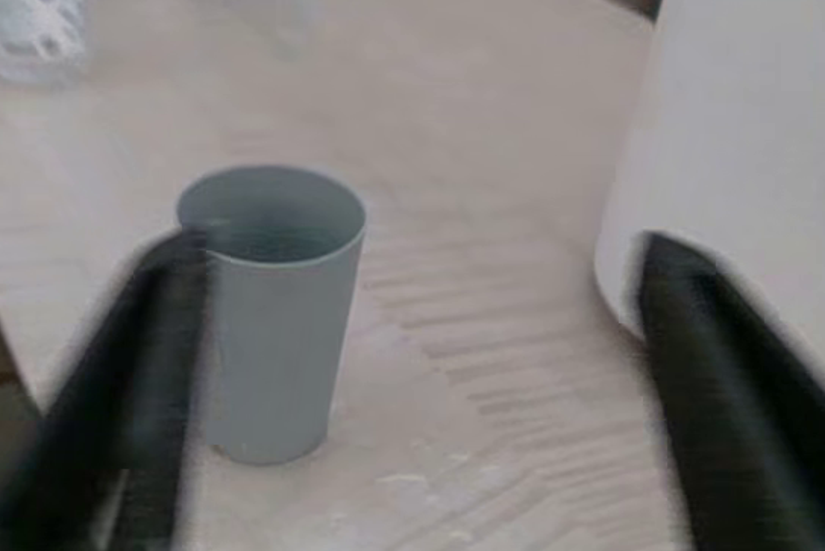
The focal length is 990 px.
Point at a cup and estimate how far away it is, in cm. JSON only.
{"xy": [284, 220], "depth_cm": 40.2}
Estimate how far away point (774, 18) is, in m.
0.386
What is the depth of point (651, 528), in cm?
41.5
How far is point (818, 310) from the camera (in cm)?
42.2
